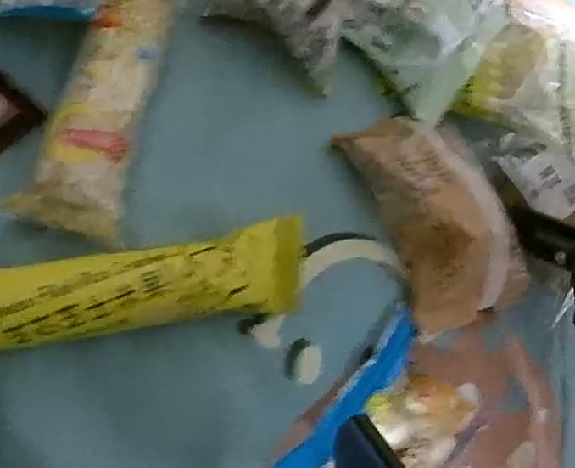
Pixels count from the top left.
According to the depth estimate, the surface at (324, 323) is 7.5 inches from the camera.
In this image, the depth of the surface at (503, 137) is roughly 8.8 inches.
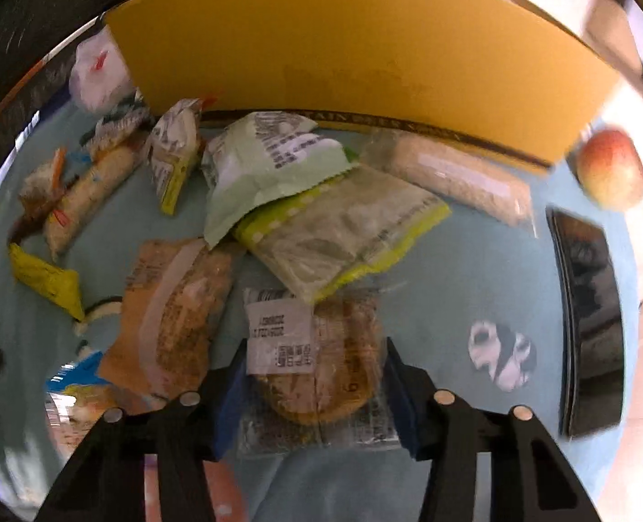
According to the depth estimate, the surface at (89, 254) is 5.6 inches from the camera.
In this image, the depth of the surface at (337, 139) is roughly 6.6 inches.
